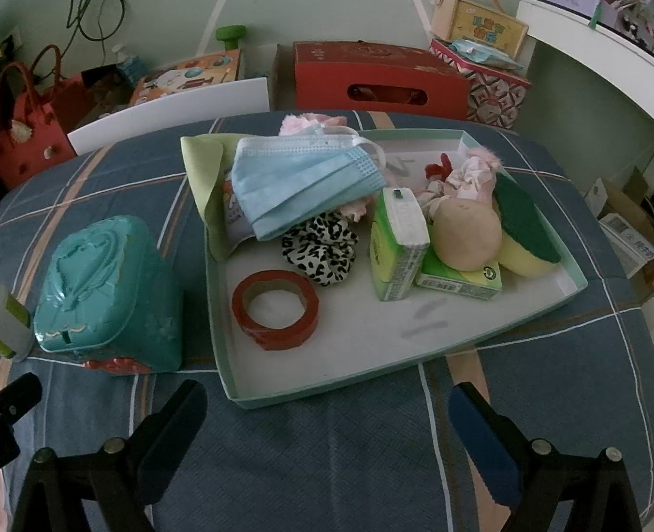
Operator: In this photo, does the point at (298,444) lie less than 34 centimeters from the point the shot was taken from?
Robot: yes
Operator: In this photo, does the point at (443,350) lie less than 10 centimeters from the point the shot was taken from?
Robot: no
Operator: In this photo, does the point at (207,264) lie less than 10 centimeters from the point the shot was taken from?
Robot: no
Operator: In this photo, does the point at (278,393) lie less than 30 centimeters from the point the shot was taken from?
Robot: yes
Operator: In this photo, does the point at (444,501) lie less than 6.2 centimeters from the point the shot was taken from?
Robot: no
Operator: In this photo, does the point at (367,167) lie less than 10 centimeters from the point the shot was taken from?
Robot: no
